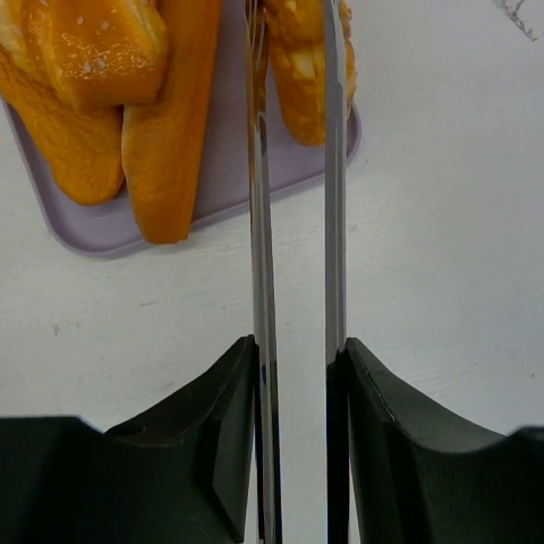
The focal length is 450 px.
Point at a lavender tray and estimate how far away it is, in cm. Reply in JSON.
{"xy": [99, 231], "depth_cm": 29.8}
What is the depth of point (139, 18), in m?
0.22
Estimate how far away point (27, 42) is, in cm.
21.4
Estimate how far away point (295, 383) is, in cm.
30.6
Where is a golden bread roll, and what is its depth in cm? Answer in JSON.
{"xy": [164, 130], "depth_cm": 24.7}
